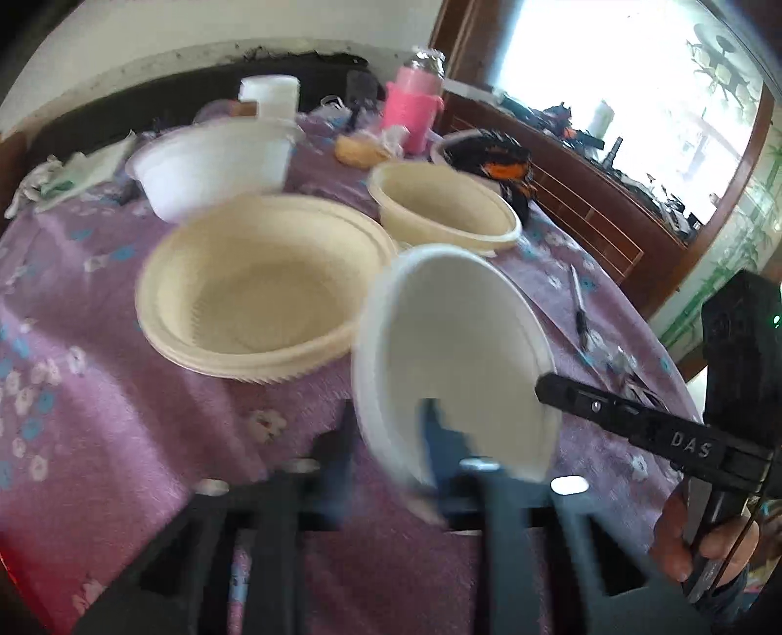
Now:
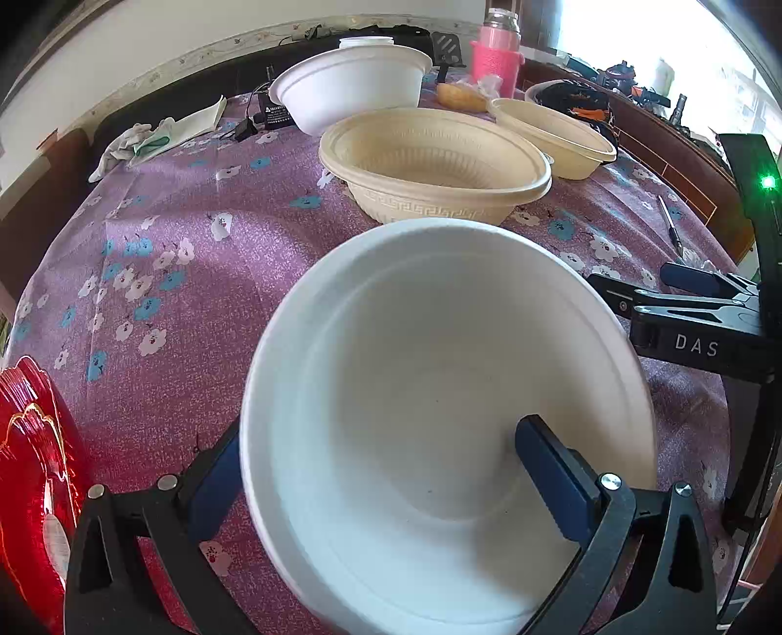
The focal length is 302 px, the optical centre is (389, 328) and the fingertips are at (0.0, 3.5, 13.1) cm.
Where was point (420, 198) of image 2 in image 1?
[220, 373]
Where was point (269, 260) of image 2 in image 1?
[110, 411]
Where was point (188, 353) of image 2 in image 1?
[65, 490]
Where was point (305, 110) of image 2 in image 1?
[161, 200]
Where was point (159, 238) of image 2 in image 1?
[34, 345]
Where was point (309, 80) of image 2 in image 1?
[167, 165]
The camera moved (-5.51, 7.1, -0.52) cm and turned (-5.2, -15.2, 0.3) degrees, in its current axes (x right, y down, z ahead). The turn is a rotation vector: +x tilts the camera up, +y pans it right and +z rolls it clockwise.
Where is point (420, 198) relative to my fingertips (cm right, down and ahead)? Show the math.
Match in image 1: (220, 373)
Lens distortion: too large to triangulate
Depth by eye ≈ 12.7 cm
Right of the camera ≈ 1.4 cm
Down from the camera ≈ -5.9 cm
From the fingertips = (right, down, depth) − fingertips = (1.4, -5.9, 12.7) − (0.0, 3.5, 13.1) = (1.4, -9.4, -0.4) cm
Is that point where the fingertips would close? no
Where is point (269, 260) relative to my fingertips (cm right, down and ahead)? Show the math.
Match in image 1: (110, 411)
Lens distortion: too large to triangulate
Depth by eye ≈ 14.8 cm
Right of the camera ≈ -6.4 cm
Down from the camera ≈ -3.7 cm
From the fingertips = (right, down, depth) − fingertips = (-6.4, -3.7, 14.8) − (0.0, 3.5, 13.1) = (-6.4, -7.2, 1.7) cm
Is that point where the fingertips would close? no
